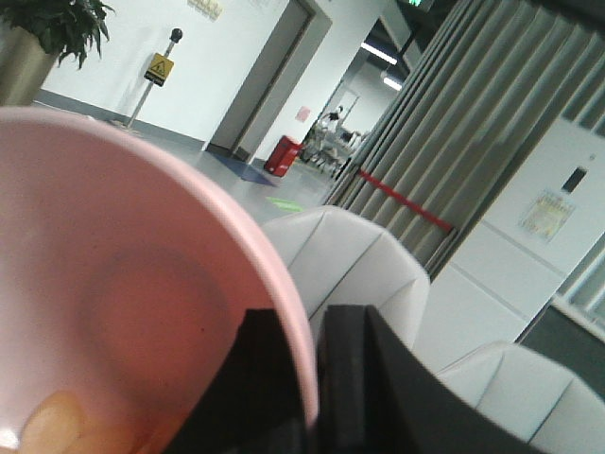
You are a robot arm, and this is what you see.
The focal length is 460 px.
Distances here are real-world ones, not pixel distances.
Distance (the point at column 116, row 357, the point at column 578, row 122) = 380cm
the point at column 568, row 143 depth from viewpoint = 269cm
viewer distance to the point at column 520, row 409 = 99cm
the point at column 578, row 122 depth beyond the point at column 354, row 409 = 321cm
